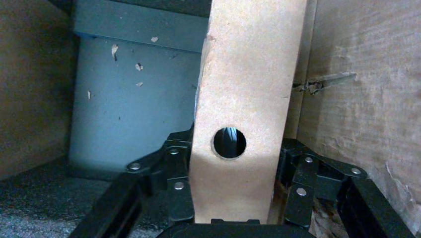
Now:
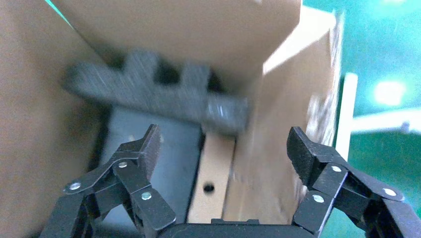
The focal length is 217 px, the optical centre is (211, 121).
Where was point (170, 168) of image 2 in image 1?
[172, 89]
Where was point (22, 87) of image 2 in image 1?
out of view
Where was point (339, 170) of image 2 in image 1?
on the gripper
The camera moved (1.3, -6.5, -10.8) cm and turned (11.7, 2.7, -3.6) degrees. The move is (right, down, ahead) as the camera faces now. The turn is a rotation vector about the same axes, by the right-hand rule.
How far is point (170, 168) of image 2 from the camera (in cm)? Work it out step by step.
In image 1: (172, 89)
Lens distortion: small
Corrected for the turn = (172, 89) rotated by (-11.7, -2.7, 3.6) degrees = (162, 131)
Disparity in y = 131 − 168 = -37 px
Pixels from centre = 131 − 121 = 10 px
Depth = (focal length × move down − pixels from centre × move ahead) / disparity = (217 × (-6.5) − 10 × (-10.8)) / (-37) = (-1410.5 − (-108)) / (-37) = -1302.5 / (-37) = 35.2 cm
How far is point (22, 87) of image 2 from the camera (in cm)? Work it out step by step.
In image 1: out of view, so can't triangulate
Estimated depth ≈ 21.7 cm
